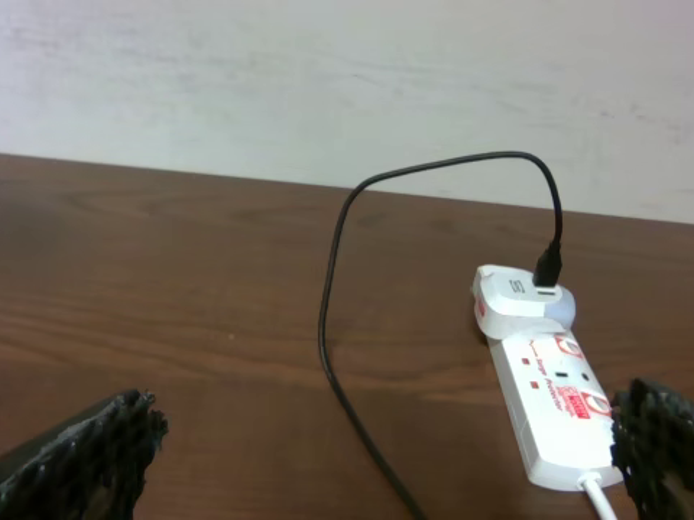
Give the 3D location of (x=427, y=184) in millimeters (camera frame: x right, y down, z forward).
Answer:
(107, -101, 618)

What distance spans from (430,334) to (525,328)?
75mm

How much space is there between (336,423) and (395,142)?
39.4 centimetres

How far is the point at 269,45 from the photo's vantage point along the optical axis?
0.544 meters

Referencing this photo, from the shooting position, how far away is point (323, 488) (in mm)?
260

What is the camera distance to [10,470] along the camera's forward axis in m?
0.066

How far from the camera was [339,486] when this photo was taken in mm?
262

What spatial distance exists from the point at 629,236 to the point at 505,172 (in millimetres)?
170

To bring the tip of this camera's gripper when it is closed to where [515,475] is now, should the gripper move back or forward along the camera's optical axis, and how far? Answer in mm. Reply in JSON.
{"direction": "forward", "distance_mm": 177}

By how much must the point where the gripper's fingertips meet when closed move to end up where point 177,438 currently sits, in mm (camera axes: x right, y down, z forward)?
(-106, 72, 189)

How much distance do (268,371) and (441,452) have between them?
0.129 metres

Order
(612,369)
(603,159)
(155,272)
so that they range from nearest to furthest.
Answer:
(612,369) → (155,272) → (603,159)

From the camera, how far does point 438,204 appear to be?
23.37 inches

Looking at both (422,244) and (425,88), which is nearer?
(422,244)

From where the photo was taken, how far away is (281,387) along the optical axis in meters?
0.321

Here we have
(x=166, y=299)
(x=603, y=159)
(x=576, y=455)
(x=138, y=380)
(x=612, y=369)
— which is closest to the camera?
(x=576, y=455)

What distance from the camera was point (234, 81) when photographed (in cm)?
56.7

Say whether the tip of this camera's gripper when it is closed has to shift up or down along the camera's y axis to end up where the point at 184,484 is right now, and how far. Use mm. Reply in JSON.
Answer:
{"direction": "down", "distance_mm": 88}

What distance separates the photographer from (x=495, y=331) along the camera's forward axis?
34.8 centimetres

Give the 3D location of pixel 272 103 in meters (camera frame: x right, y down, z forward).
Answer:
(-0.090, -0.191, 0.577)

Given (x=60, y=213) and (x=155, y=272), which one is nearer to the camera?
(x=155, y=272)

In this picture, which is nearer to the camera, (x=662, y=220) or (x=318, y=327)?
(x=318, y=327)

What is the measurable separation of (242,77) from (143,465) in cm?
54.6

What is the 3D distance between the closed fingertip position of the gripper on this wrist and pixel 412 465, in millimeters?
203

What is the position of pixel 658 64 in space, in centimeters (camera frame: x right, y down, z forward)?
(36.3, -22.8, 51.9)

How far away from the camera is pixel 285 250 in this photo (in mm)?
476

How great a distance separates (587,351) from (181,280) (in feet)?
1.146
